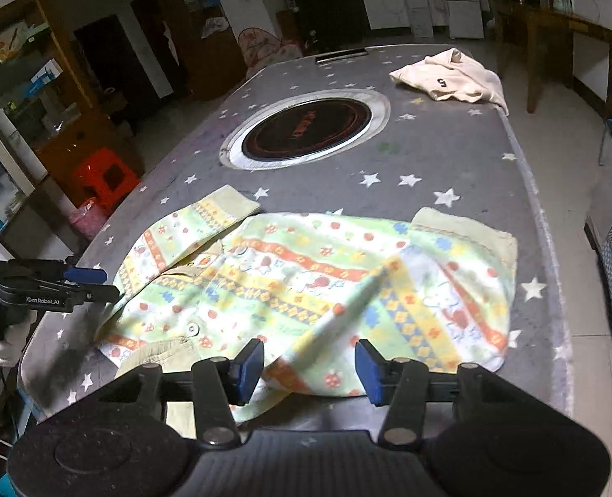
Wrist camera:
How far away does the spot at (x=310, y=173) sit from the point where this was shot? Reply in plain English.
Somewhere near 40 cm.
Depth reading at the spot at (x=109, y=415)? Reply in plain English.
5 cm or so.
closest to cam between the spot at (x=519, y=107) and the spot at (x=465, y=248)? Reply in plain English.
the spot at (x=465, y=248)
In terms of distance from the camera, by what margin does the spot at (x=188, y=127) exceed the spot at (x=563, y=336)? Reply in plain English.
Something like 280 cm.
Estimate the real-world distance between the spot at (x=563, y=336) and the spot at (x=188, y=127). Reply in plain English.
Best guess: 344 cm.
